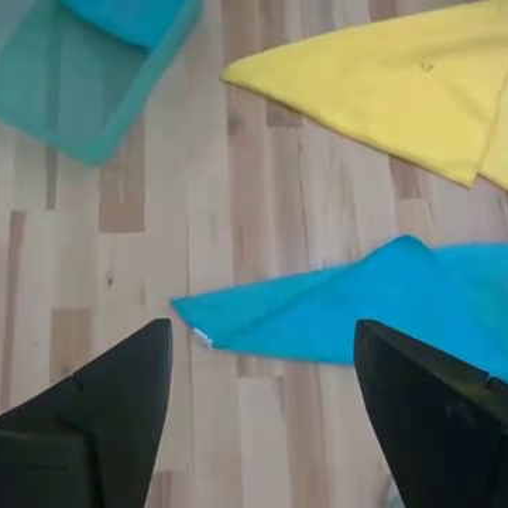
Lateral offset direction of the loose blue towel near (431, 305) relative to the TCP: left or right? right
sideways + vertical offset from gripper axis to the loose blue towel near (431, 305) Right: 200 mm, down: 149 mm
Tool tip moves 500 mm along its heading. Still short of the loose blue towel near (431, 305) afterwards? No
